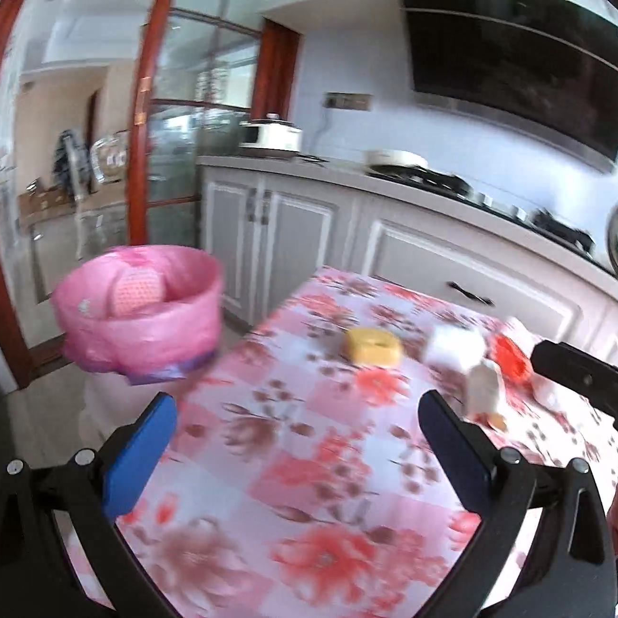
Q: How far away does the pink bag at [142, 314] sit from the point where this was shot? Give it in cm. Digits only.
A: 26.0
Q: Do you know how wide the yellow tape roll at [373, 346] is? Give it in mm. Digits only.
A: 76
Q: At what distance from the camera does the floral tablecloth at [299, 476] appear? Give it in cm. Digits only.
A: 22.2
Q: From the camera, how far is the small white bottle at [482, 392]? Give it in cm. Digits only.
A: 28.5
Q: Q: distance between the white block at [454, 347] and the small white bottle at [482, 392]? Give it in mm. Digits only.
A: 80
